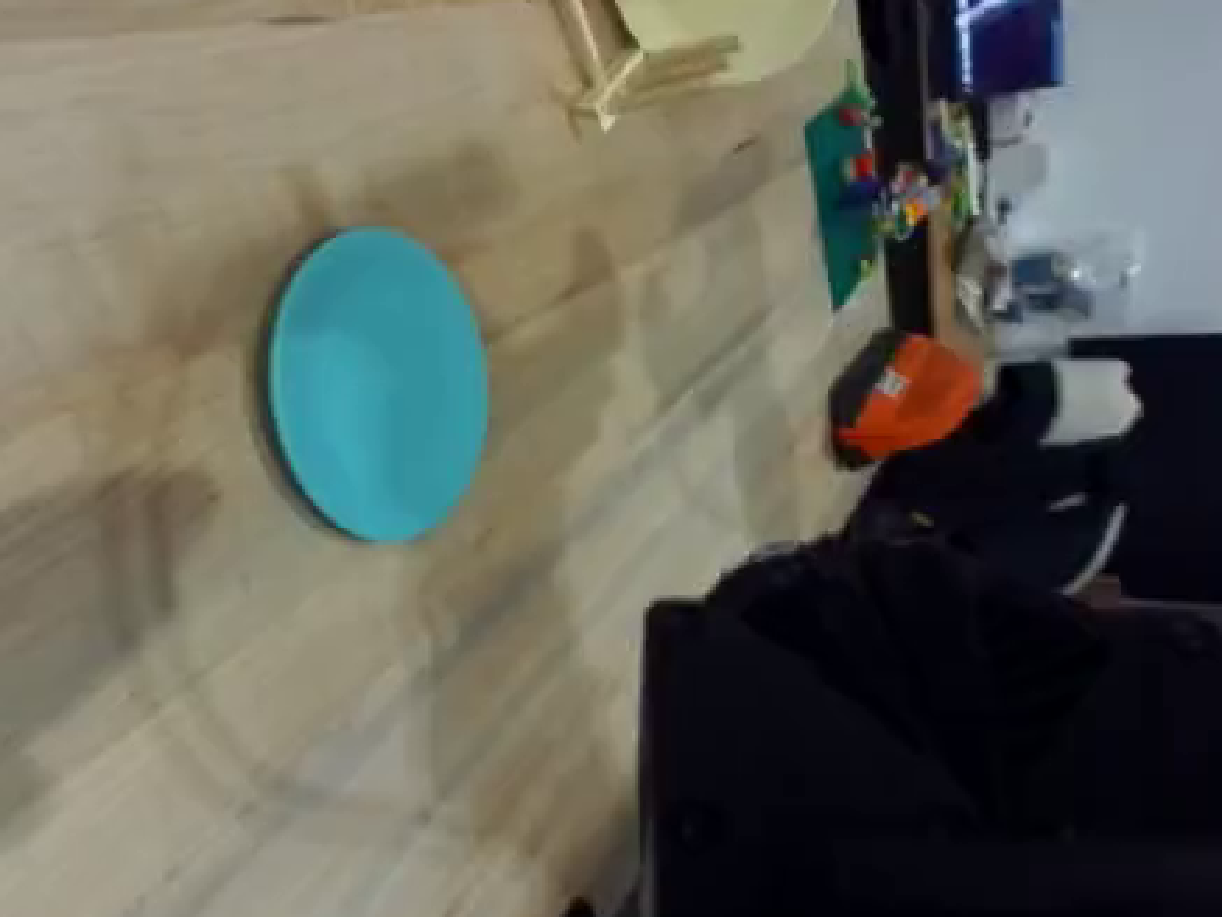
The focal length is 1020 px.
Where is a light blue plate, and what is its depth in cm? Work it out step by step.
Position in the image: (376, 350)
Endpoints: (366, 229), (388, 541)
Size in the image = √((388 - 366)² + (541 - 229)²) = 313 px
True size ≈ 11.4 cm
Depth = focal length · true size / size in the image = 1020 · 11.4 / 313 = 37.2 cm
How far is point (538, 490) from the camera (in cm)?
47.7
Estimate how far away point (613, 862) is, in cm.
54.0
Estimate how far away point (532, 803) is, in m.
0.473
